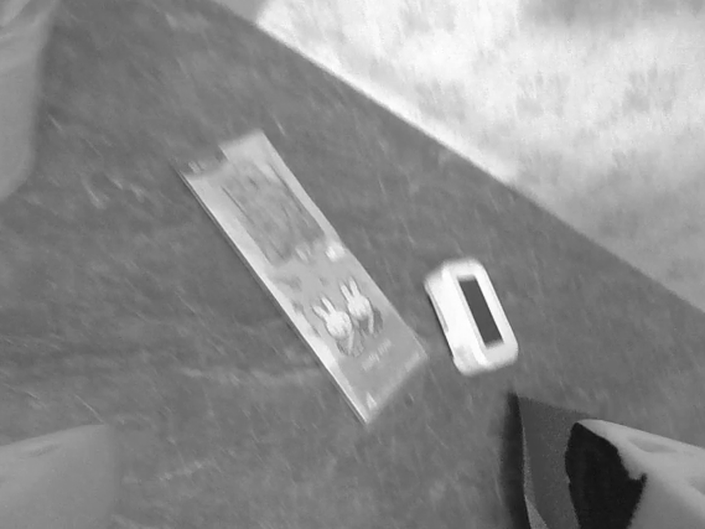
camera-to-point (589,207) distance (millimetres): 580
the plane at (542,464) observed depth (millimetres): 373
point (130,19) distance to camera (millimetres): 352
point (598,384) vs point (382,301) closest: point (382,301)
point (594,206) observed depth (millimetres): 578
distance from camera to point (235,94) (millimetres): 379
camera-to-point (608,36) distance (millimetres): 415
